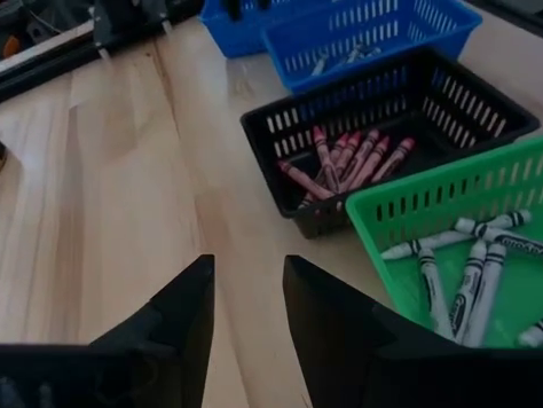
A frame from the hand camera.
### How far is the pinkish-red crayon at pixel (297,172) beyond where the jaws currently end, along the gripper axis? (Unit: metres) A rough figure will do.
Approximately 0.19 metres.

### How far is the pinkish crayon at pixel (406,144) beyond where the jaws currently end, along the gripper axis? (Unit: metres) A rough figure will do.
Approximately 0.19 metres.

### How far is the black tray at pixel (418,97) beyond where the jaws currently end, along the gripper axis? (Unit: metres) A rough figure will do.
Approximately 0.22 metres.

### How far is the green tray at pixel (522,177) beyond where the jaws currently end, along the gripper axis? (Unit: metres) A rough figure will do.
Approximately 0.11 metres.

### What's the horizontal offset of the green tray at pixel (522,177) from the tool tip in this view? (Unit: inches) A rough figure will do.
Close to 6 inches to the right.

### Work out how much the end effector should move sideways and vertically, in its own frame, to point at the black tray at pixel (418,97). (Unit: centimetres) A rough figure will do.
It's 15 centimetres to the right and 4 centimetres up.

